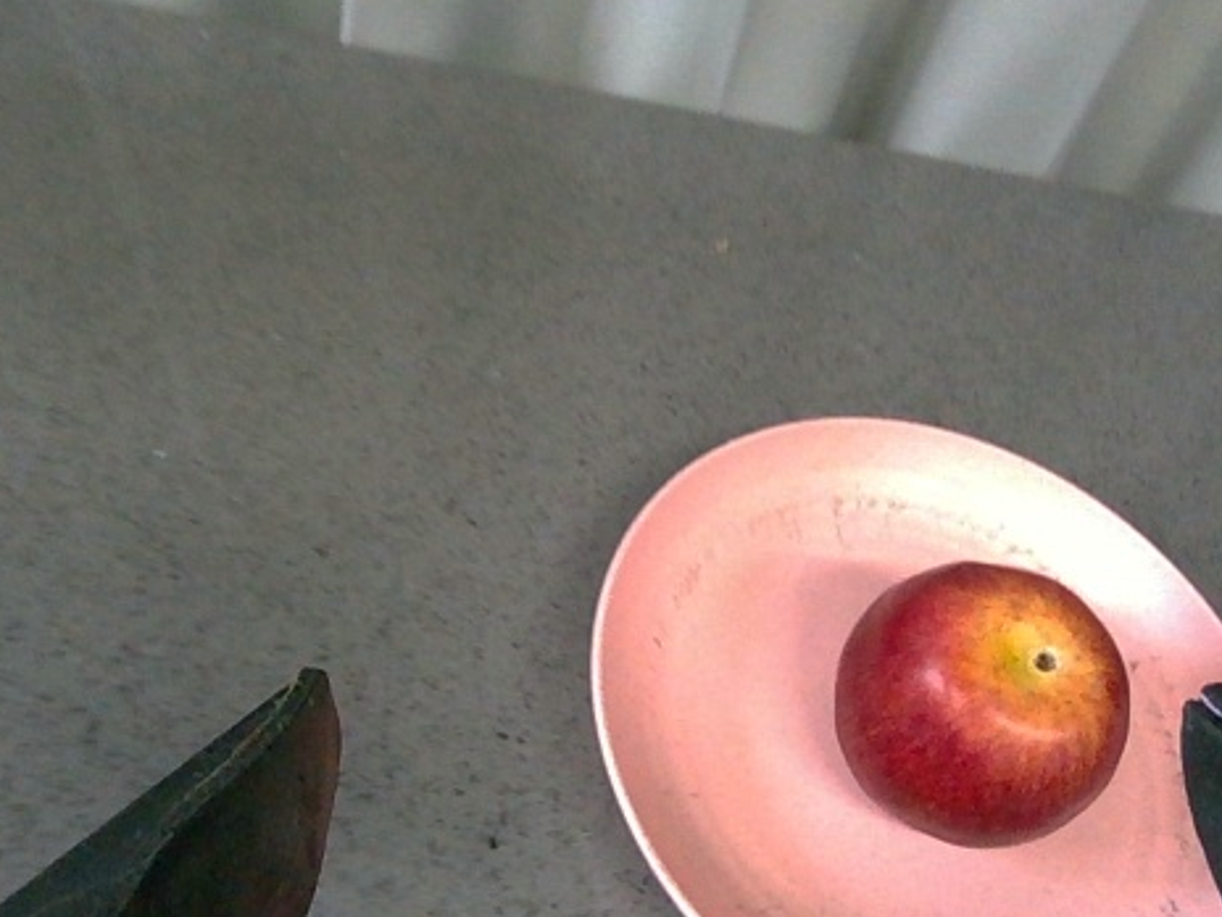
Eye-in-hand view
Set the gripper width for the apple: how wide is it? 7.9 cm.
What's the depth to the apple? 27.7 cm.
